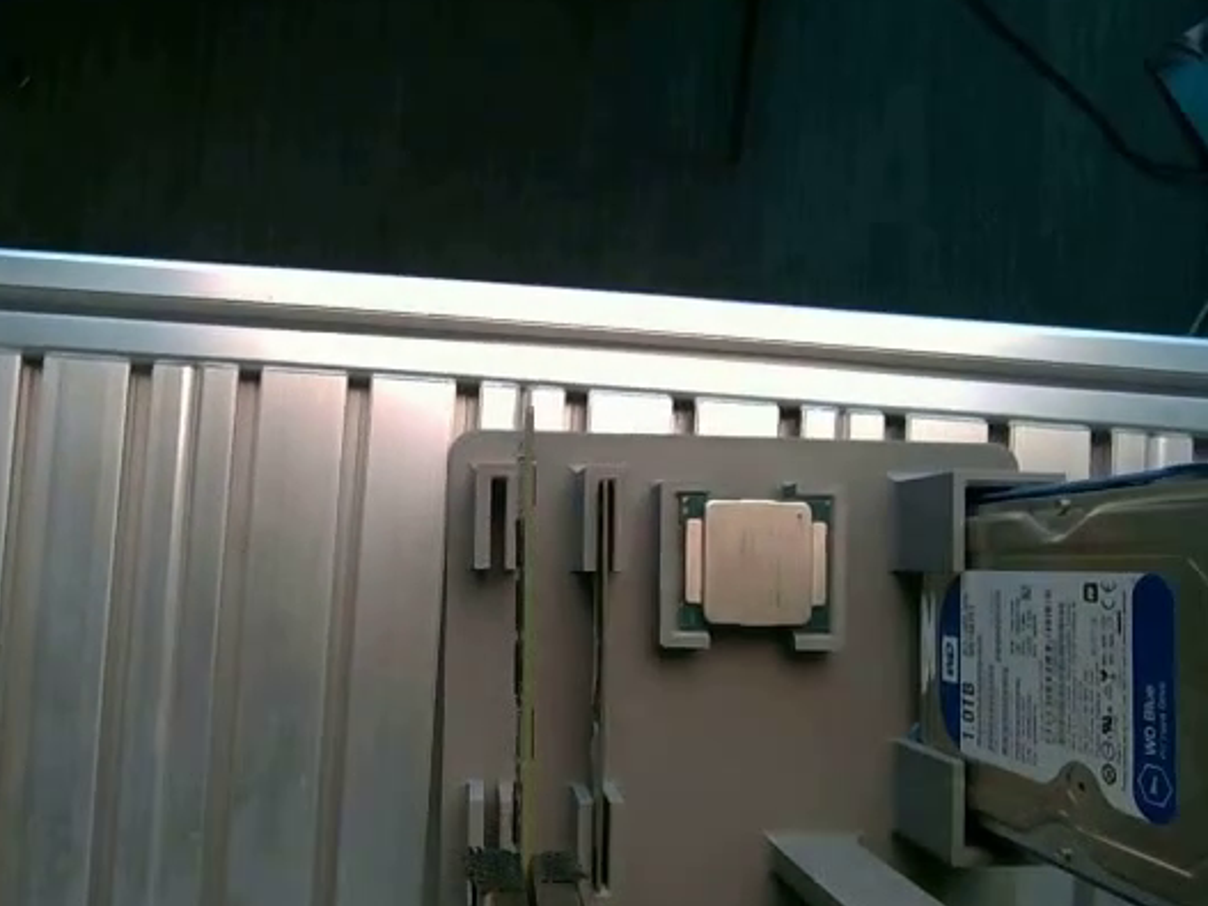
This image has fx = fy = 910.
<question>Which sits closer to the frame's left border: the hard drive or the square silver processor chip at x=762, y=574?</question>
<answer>the square silver processor chip</answer>
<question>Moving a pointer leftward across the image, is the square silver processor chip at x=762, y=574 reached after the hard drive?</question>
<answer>yes</answer>
